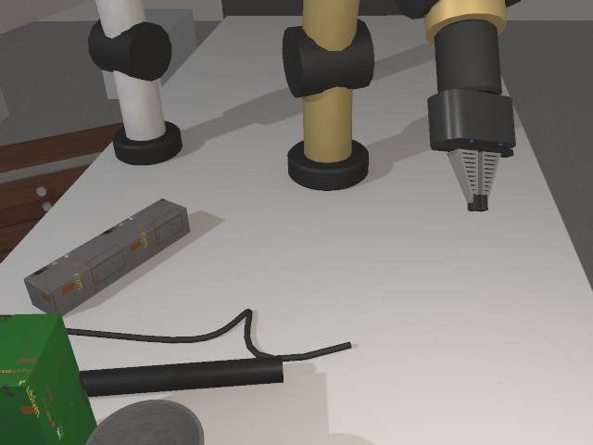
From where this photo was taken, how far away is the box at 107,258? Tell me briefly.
The camera sees the box at 107,258 at a depth of 27.7 in.
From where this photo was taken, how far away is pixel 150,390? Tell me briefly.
The camera sees pixel 150,390 at a depth of 22.3 in.
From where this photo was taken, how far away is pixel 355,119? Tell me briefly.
The camera sees pixel 355,119 at a depth of 43.6 in.
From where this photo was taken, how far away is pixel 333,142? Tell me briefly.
The camera sees pixel 333,142 at a depth of 34.4 in.
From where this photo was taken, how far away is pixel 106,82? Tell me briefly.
The camera sees pixel 106,82 at a depth of 134.9 in.
